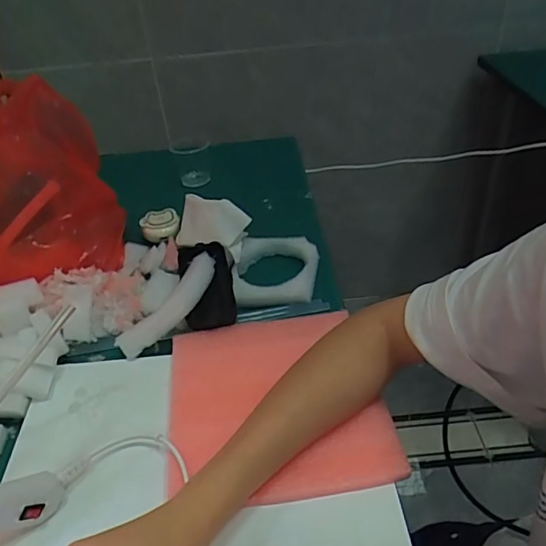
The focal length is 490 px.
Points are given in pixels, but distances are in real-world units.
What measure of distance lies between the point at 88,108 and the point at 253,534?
118.6 cm

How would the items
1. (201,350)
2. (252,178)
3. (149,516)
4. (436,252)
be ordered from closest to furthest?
(149,516) < (201,350) < (252,178) < (436,252)

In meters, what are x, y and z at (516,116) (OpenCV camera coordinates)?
(0.585, -0.377, 1.182)

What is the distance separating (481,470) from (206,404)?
967 millimetres

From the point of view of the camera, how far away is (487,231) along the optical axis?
1.325m

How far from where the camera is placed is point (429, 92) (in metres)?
1.128

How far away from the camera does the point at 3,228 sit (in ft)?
1.588

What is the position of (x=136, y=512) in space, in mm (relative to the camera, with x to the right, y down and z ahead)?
(-102, 178, 364)

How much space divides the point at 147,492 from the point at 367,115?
1051mm

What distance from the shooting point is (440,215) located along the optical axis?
1.249 meters

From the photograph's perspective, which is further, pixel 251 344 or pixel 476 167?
pixel 476 167

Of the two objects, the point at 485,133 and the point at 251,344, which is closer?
the point at 251,344

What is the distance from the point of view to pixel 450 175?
3.753 feet

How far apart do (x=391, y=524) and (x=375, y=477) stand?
0.104ft

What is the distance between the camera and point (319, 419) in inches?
14.02

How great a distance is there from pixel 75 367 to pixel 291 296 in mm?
221

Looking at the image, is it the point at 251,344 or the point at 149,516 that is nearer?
the point at 149,516

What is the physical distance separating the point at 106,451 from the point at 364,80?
0.970 metres

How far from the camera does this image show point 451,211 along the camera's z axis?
1.241 meters

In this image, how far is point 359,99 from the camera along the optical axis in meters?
1.142

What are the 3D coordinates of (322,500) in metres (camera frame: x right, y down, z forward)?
(0.036, 0.165, 0.355)

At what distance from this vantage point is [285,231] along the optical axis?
1.085 meters

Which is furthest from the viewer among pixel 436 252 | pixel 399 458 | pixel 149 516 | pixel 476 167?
pixel 436 252
